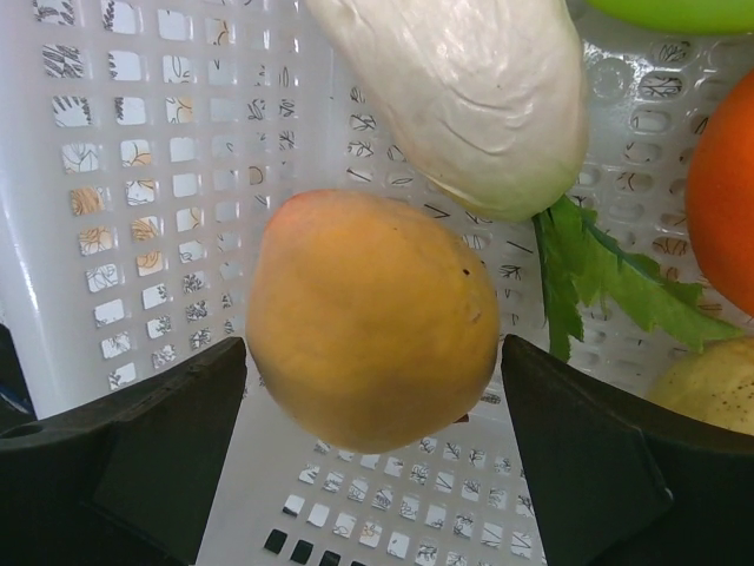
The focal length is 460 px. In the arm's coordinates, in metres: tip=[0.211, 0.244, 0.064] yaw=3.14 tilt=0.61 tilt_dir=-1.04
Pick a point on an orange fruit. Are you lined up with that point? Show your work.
Orange fruit: at (721, 176)
Where the gripper would land if lowered straight down: (373, 347)
Gap right in the image ≈ 0.085 m
Gap up in the image ≈ 0.057 m
Image right, in the arm's axes = (cos(yaw), sin(yaw)) = (cos(3.14), sin(3.14)) = (-1.000, 0.002)
Image up, in the arm's axes = (-sin(yaw), cos(yaw)) = (-0.002, -1.000)
Move = gap right × image right + gap up × image up = 0.085 × (-1.000, 0.002) + 0.057 × (-0.002, -1.000) = (-0.085, -0.057) m
New position = tip + move = (0.211, 0.244) + (-0.085, -0.057) = (0.126, 0.187) m
Distance to move = √((-0.085)² + (-0.057)²) = 0.102 m
Lined up (within 0.02 m)? 0.102 ≥ 0.02, so no
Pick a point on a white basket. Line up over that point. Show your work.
White basket: at (220, 109)
Where the gripper would land if lowered straight down: (373, 347)
Gap right in the image ≈ -0.047 m
Gap up in the image ≈ 0.073 m
Image right, in the arm's axes = (cos(yaw), sin(yaw)) = (cos(3.14), sin(3.14)) = (-1.000, 0.002)
Image up, in the arm's axes = (-sin(yaw), cos(yaw)) = (-0.002, -1.000)
Move = gap right × image right + gap up × image up = -0.047 × (-1.000, 0.002) + 0.073 × (-0.002, -1.000) = (0.047, -0.073) m
New position = tip + move = (0.211, 0.244) + (0.047, -0.073) = (0.258, 0.171) m
Distance to move = √(0.047² + (-0.073)²) = 0.087 m
Lined up before the move (within 0.02 m)? 0.087 ≥ 0.02, so no
